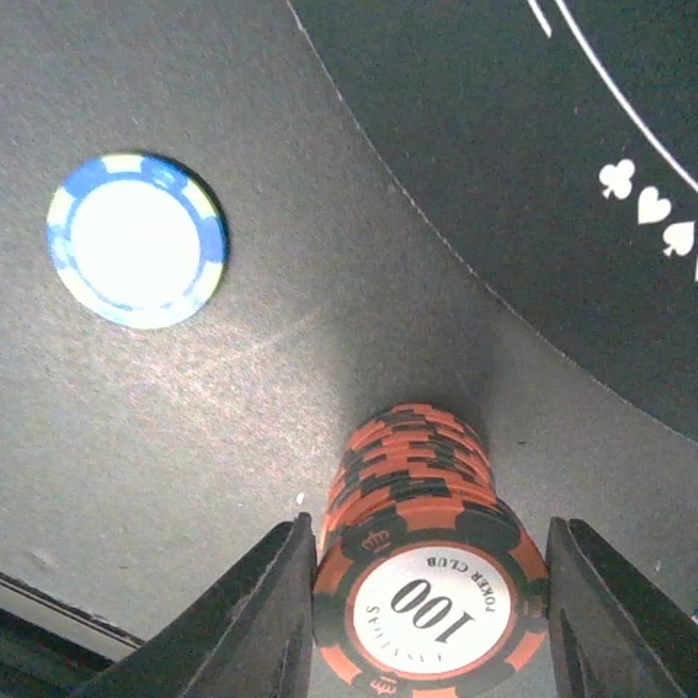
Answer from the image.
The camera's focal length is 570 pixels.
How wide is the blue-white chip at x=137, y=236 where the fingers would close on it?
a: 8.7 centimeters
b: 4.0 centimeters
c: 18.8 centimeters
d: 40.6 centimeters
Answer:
b
